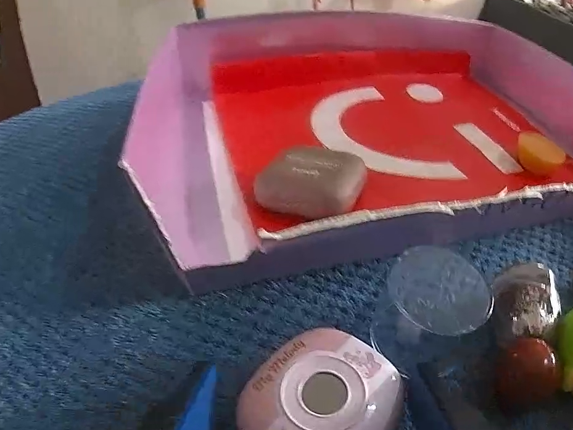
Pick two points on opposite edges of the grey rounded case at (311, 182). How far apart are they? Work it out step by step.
Real size: about 5.0 cm
Edges: (259, 172), (361, 193)
Size in pixels = sqrt((361 - 259)^2 + (193 - 172)^2) = 104 px
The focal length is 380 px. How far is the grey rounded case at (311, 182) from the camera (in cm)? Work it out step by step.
Depth = focal length * real size / size in pixels = 380 * 5.0 / 104 = 18.3 cm
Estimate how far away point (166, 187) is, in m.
0.15
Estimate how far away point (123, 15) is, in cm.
96.9
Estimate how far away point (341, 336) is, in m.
0.12
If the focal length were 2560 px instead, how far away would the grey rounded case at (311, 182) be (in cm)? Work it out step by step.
Depth = focal length * real size / size in pixels = 2560 * 5.0 / 104 = 123.1 cm
